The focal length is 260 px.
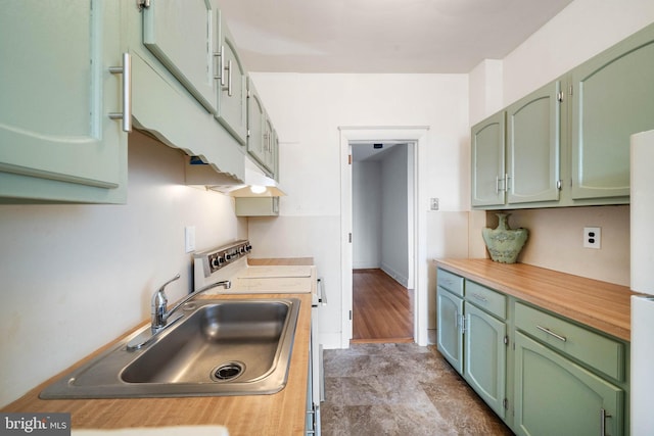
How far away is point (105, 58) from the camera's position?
429 millimetres

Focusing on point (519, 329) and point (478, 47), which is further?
point (478, 47)

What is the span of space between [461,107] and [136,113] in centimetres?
268

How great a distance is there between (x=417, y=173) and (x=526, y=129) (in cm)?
93

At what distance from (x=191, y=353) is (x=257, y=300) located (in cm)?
31

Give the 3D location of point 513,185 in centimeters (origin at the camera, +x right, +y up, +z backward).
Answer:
(124, 22, -173)

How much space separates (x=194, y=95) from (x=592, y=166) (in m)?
1.70

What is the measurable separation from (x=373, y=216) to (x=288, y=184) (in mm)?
3551

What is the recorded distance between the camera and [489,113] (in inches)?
87.5

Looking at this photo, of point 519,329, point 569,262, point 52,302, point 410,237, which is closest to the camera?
point 52,302

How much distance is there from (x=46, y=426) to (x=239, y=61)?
4.24ft

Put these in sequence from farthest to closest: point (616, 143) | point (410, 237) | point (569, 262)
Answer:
1. point (410, 237)
2. point (569, 262)
3. point (616, 143)

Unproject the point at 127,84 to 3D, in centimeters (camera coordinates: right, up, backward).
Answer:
(-33, 22, -42)

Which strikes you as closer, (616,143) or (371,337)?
(616,143)

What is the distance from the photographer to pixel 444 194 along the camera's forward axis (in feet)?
7.98

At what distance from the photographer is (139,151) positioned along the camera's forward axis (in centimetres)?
95

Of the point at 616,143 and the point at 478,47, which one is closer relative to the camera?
the point at 616,143

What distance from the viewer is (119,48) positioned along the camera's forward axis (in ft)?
1.51

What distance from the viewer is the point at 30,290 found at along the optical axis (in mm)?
589

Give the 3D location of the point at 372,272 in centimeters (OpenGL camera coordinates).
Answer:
(94, -112, -535)

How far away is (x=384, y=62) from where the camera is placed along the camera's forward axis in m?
2.23

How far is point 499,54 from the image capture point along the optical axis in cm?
215

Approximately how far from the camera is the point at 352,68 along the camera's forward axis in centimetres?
233
